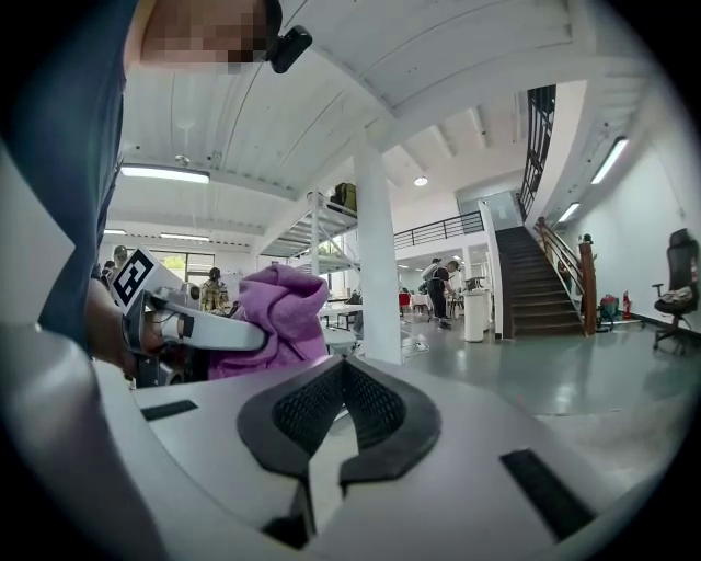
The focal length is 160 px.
### Give the depth of the surface at x=480, y=363 relative to the camera. [meters]
1.43m

### Which is closer to where the photo was taken from, the surface at x=244, y=226 or the surface at x=356, y=194?
the surface at x=356, y=194

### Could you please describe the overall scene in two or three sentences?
The photograph shows a large, bright indoor workspace with white walls, ceiling lights and a smooth greenish floor, seen through a fisheye lens. A person leans in at the left beside a gripper device and a bundle of purple fabric, while the dark jaws of another gripper occupy the foreground. Further back, there are other people, a shelving rack, a staircase with railings and an office chair.

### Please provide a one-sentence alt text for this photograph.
A wide-angle view from a gripper shows a person at work in a spacious white-walled interior with a staircase.

### Estimate how far from the lens the point at x=275, y=319 is. [meters]
0.14m

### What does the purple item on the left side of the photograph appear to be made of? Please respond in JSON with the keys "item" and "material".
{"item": "purple item", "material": "fabric"}

